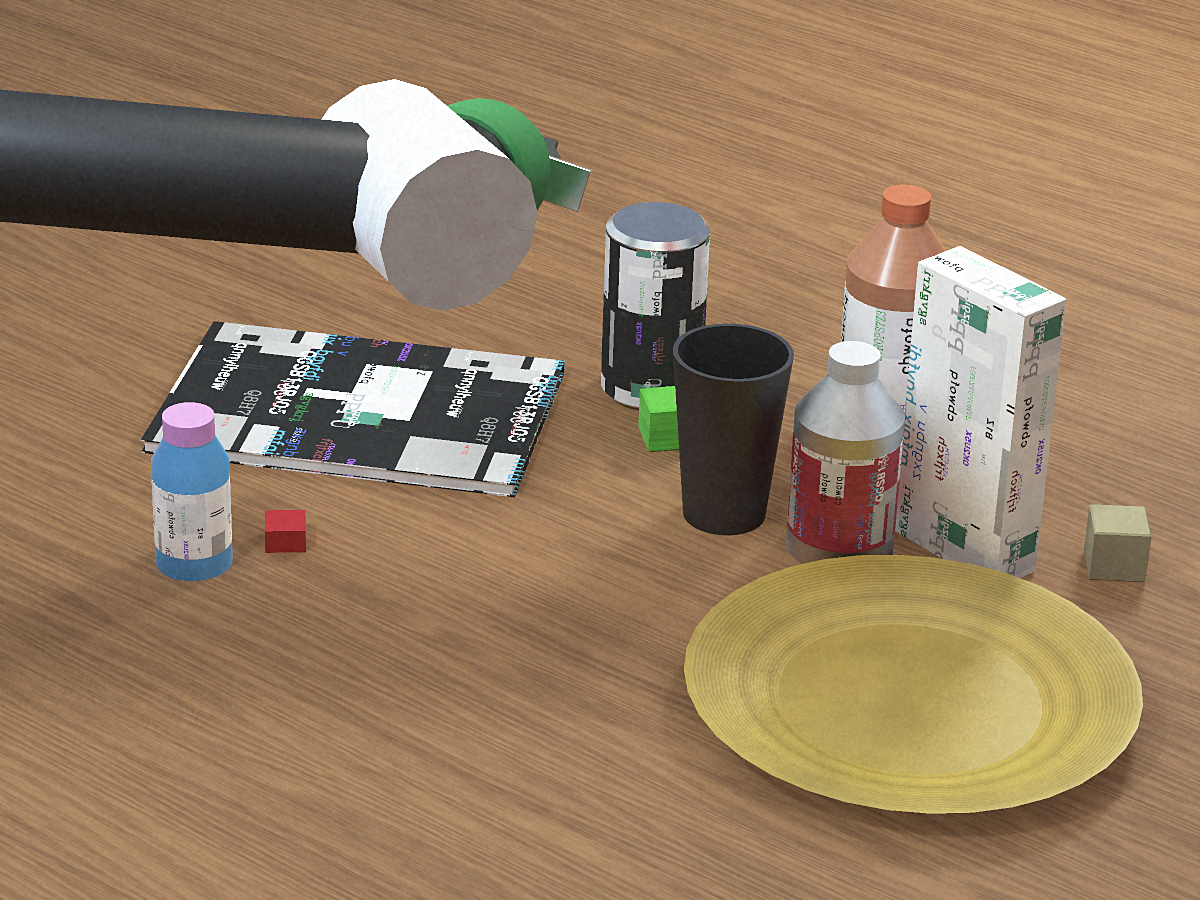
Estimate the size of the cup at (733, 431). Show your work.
True span ≈ 12.7 cm
Opposite edges: (733, 324), (733, 534)
Apparent span = 534 - 324 = 210 px
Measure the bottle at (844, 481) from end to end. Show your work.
True span ≈ 12.9 cm
Opposite edges: (839, 557), (855, 341)
Apparent span = sqrt((855 - 839)^2 + (557 - 341)^2) = 217 px
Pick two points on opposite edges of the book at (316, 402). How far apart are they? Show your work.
True span ≈ 24.0 cm
Opposite edges: (174, 385), (541, 429)
Apparent span = sqrt((541 - 174)^2 + (429 - 385)^2) = 370 px
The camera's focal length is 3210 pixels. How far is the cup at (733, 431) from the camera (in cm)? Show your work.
Depth = focal length * true span / apparent span = 3210 * 12.7 / 210 = 194.1 cm
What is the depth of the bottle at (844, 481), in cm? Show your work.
Depth = focal length * true span / apparent span = 3210 * 12.9 / 217 = 190.8 cm
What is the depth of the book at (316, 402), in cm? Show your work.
Depth = focal length * true span / apparent span = 3210 * 24.0 / 370 = 208.2 cm
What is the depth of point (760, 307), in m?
2.199
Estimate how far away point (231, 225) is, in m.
1.478
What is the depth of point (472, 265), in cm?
148.6
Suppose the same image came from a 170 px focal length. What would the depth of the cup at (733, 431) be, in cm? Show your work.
Depth = focal length * true span / apparent span = 170 * 12.7 / 210 = 10.3 cm
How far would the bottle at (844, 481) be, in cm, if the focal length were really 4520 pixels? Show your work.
Depth = focal length * true span / apparent span = 4520 * 12.9 / 217 = 268.7 cm
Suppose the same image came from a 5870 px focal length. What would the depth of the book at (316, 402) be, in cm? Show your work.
Depth = focal length * true span / apparent span = 5870 * 24.0 / 370 = 380.8 cm
